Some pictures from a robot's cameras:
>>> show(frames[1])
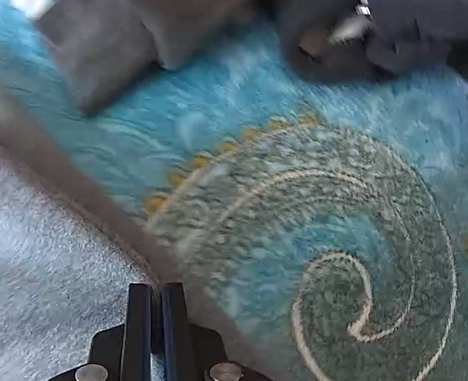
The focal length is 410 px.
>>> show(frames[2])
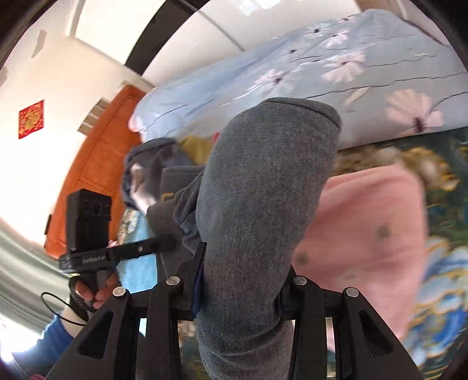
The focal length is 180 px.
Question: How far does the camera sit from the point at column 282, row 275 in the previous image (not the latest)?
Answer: Somewhere near 0.180 metres.

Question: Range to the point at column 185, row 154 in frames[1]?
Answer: It's 0.196 metres away.

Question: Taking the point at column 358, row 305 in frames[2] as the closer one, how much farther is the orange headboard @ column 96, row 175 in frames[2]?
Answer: About 1.184 metres.

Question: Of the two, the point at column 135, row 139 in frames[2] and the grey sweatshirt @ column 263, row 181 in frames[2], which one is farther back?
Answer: Looks like the point at column 135, row 139 in frames[2].

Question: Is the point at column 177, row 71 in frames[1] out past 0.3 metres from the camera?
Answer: No

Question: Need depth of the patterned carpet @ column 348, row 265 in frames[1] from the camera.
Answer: Approximately 0.183 metres.

